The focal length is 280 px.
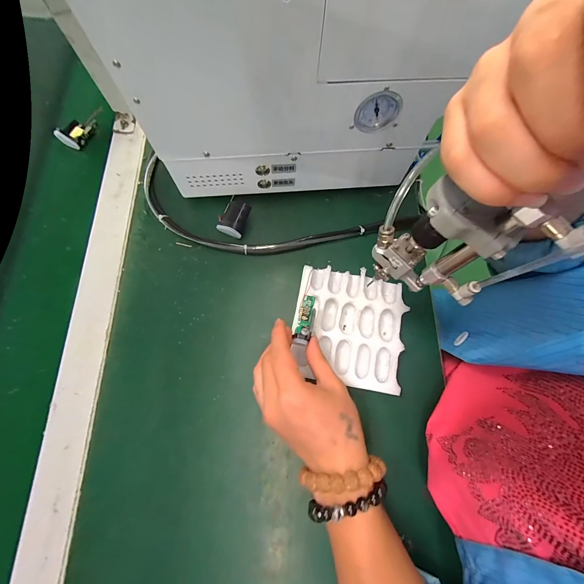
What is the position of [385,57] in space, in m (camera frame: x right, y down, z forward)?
(0.076, -0.191, 0.228)

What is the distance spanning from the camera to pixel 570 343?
0.600 feet

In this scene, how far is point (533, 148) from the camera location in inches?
4.20

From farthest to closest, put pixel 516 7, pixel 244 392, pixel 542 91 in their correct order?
pixel 244 392
pixel 516 7
pixel 542 91

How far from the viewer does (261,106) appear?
0.867ft

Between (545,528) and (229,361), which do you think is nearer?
(545,528)

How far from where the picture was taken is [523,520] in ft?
0.582

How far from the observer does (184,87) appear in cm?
24.1

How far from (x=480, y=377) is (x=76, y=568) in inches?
17.43

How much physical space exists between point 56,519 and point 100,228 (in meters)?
0.322

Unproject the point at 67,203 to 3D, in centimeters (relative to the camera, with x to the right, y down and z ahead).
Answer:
(-32.3, -12.7, 40.3)

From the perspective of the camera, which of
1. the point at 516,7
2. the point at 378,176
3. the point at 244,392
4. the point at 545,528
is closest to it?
the point at 545,528

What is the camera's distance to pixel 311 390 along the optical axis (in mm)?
233

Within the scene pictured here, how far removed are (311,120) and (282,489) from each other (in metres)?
0.384

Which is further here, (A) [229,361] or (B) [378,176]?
(B) [378,176]

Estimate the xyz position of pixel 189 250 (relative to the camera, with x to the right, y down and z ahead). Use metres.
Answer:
(-0.136, -0.055, 0.371)

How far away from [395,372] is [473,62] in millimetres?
295

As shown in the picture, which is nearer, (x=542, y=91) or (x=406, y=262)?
(x=542, y=91)

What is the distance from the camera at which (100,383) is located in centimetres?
32.1

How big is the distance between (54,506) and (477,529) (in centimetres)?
39.2

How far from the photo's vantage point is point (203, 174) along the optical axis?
34.2 centimetres

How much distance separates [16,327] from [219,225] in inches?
11.01

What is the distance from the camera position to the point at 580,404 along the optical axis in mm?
191
